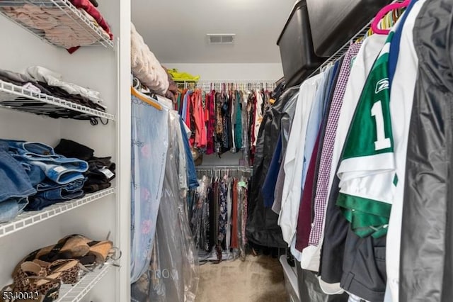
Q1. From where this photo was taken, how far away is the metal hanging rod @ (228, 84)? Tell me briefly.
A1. About 3.69 meters from the camera.

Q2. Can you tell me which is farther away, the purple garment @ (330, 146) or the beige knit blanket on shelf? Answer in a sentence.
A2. That's the beige knit blanket on shelf.

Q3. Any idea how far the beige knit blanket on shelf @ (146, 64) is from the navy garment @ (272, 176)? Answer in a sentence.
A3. I get 1.17 meters.

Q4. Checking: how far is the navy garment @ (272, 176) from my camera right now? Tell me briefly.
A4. 1.68 meters, roughly.

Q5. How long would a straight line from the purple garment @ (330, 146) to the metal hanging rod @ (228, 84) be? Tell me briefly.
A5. Estimated: 2.77 meters.

